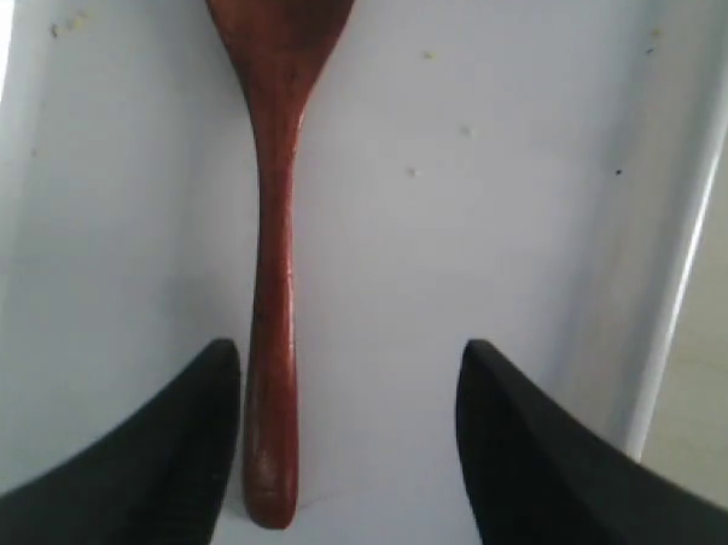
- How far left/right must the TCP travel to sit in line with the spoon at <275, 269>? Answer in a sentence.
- The left/right displacement of the spoon at <275, 269> relative to the tool tip is 20 mm to the left.
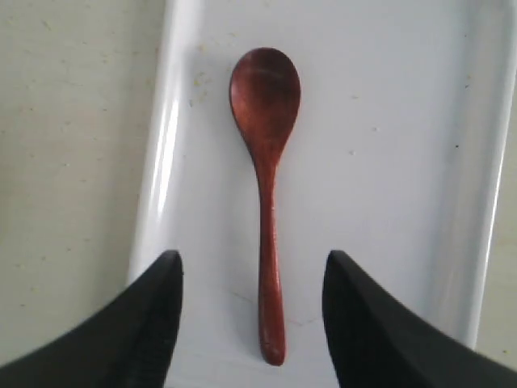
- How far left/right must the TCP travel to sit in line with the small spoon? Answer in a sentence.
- The left/right displacement of the small spoon relative to the tool tip is 9 mm to the right.
